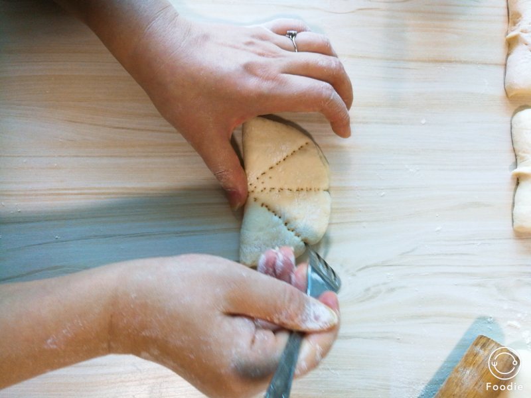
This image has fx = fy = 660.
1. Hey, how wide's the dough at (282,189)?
About 5.5 centimetres, judging by the image.
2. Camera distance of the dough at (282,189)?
46.1 centimetres or so.
